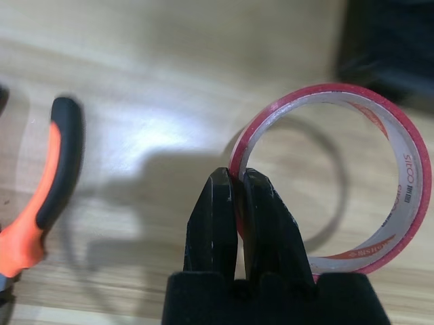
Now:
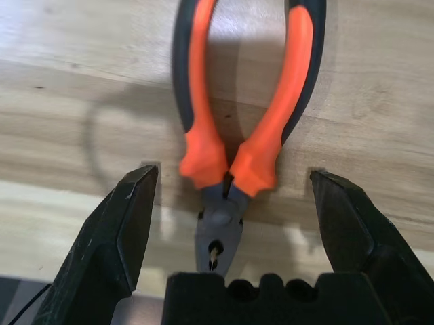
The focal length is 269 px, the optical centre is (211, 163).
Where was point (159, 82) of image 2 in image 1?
out of view
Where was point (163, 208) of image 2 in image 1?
out of view
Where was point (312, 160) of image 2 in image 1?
[88, 241]
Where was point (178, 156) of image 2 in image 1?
out of view
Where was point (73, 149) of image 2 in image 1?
out of view
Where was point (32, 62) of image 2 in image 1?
out of view
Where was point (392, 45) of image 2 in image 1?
[148, 152]
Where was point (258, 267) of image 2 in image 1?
out of view
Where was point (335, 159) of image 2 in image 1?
[109, 240]
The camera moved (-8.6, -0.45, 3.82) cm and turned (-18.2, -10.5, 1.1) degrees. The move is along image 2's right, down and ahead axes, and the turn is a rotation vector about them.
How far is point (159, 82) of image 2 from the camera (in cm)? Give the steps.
In image 1: out of view, so can't triangulate
Depth: about 11.7 cm
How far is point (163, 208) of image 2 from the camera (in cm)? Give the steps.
In image 1: out of view, so can't triangulate
Depth: about 13.2 cm
